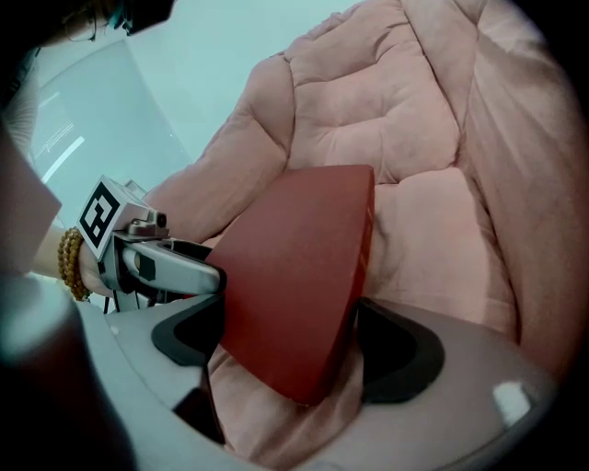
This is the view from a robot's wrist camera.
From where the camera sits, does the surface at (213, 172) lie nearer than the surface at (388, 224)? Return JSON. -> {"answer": false}
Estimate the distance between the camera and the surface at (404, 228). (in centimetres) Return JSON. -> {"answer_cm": 11.5}
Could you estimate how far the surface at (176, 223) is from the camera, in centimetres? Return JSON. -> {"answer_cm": 20.4}
